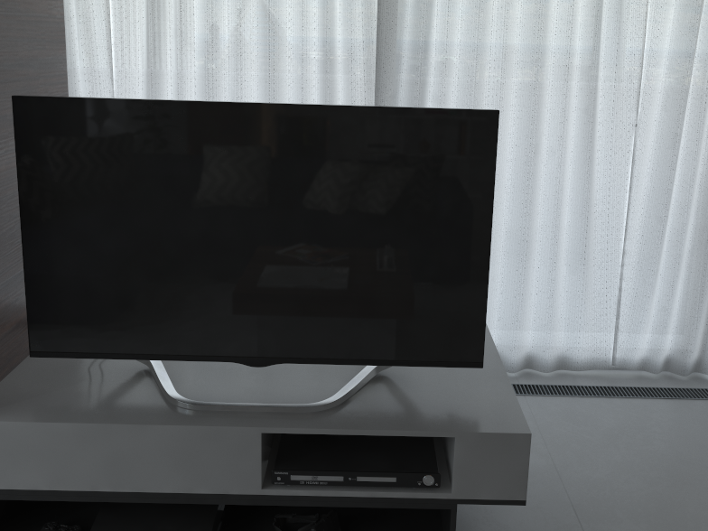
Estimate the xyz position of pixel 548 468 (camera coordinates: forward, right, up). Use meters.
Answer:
(2.84, 0.69, -0.71)

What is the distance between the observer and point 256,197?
6.80 ft

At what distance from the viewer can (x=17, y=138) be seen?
204cm

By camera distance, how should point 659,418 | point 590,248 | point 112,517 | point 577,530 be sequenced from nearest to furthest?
1. point 112,517
2. point 577,530
3. point 659,418
4. point 590,248

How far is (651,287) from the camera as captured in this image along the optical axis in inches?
137

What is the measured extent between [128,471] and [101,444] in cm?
10

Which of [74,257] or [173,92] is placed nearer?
[74,257]

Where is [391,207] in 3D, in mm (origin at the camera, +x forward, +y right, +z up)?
(2072, 98, 152)

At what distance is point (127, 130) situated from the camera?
2.03 metres

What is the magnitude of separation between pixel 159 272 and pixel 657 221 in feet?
7.30

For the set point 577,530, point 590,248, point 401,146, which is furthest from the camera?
point 590,248

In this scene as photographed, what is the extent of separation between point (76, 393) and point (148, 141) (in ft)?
2.34

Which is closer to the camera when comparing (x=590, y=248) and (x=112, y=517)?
(x=112, y=517)

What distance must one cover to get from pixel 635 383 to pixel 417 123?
2.08 meters

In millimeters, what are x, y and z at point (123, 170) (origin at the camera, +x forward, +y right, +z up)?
(2058, -593, 246)

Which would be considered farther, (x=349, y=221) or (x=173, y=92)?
(x=173, y=92)

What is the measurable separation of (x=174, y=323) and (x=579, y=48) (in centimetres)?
208

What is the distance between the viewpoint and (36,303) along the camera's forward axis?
216 cm

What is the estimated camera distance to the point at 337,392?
223 centimetres

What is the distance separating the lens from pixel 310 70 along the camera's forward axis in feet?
10.9

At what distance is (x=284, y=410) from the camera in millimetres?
2100

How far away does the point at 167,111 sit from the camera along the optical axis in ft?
6.61

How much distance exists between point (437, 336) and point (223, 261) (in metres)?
0.61
